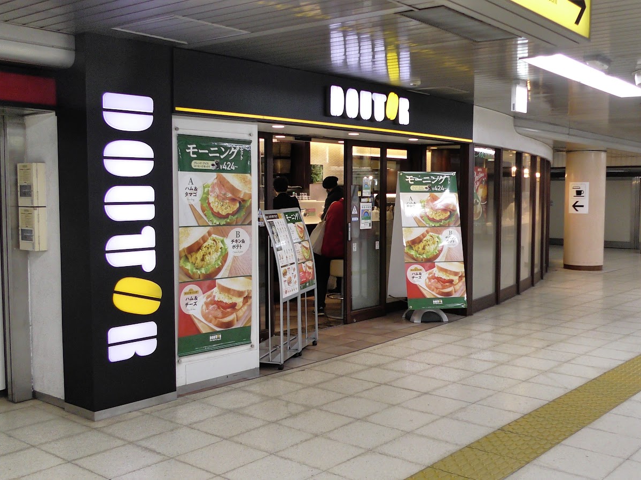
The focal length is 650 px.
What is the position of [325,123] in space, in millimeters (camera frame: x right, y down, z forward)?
(50, -1118, 6251)

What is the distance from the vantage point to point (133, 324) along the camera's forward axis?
479 centimetres

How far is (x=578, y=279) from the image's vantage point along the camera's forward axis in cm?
1245

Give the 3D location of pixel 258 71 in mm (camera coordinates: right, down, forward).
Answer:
(-521, -1433, 5558)

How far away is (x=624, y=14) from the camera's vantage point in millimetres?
4253

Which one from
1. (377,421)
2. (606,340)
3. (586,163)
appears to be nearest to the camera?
(377,421)

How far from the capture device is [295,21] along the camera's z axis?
14.0ft

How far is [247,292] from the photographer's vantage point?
18.3 ft

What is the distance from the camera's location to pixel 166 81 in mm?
4899

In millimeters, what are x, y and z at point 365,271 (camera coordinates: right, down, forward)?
(571, 401, 8201)

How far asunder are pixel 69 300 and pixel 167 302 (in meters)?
0.68

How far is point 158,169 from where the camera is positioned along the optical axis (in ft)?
16.0

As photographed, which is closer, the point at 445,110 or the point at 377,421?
the point at 377,421

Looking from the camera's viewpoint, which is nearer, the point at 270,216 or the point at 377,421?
the point at 377,421

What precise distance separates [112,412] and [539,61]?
4542 mm

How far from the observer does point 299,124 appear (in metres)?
6.00

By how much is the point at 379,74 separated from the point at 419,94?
4.33ft

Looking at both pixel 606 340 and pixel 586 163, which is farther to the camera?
pixel 586 163

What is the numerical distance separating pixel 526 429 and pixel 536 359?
2.03 m

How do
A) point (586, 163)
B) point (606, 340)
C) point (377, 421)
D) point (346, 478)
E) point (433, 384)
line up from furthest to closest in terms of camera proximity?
point (586, 163), point (606, 340), point (433, 384), point (377, 421), point (346, 478)

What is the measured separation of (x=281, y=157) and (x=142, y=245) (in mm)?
5802

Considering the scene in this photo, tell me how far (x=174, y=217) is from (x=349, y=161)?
3161mm

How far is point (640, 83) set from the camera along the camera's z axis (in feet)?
19.7
